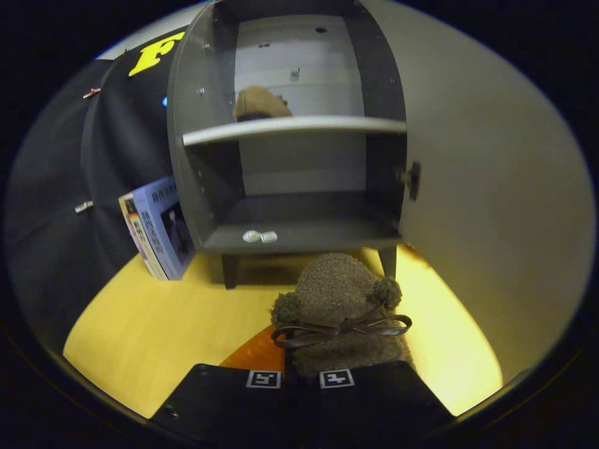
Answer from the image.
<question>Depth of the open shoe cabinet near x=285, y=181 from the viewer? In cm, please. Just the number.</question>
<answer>56.0</answer>
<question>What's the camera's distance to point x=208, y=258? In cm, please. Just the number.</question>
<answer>48.1</answer>
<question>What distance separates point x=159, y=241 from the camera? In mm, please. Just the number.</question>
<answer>363</answer>
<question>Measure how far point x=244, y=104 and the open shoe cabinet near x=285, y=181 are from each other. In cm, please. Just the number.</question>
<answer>31.8</answer>
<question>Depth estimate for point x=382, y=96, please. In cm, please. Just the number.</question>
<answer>30.8</answer>
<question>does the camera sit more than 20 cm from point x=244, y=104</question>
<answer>Yes</answer>
